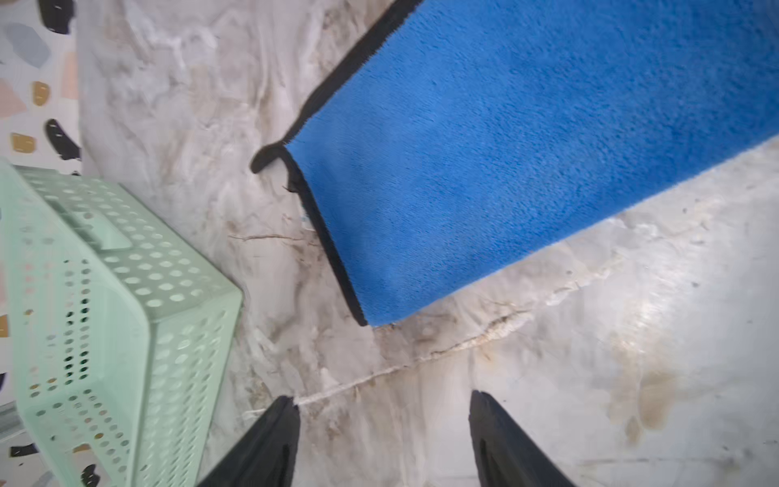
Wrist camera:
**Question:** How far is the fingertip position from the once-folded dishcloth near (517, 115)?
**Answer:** approx 140 mm

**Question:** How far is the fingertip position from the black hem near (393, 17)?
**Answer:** approx 186 mm

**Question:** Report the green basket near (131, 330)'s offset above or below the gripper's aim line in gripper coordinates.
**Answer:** down by 149 mm

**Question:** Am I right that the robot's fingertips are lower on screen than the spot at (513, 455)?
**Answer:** no

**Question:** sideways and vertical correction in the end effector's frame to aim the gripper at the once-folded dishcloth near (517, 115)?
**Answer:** right by 67 mm and up by 83 mm

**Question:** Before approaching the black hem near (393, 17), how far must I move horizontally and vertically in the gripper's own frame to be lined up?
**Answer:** right by 5 mm and up by 129 mm

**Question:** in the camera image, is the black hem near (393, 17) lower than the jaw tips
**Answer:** no

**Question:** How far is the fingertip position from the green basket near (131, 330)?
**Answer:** approx 406 mm

